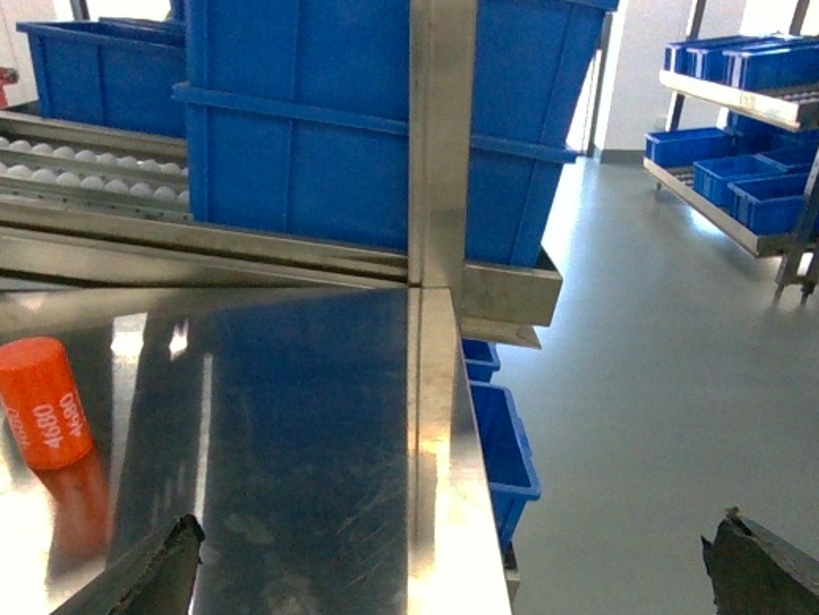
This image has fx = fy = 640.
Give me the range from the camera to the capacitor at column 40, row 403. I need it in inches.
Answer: 16.6 in
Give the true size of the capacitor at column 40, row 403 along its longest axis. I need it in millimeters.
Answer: 93 mm
